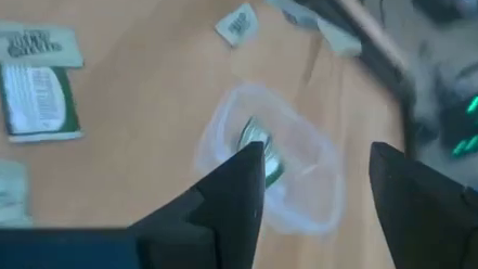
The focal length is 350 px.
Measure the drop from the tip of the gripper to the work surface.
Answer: approximately 17.7 centimeters
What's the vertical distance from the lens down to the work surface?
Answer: approximately 24.2 centimeters
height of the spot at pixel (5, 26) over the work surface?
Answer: approximately 0.0 centimeters
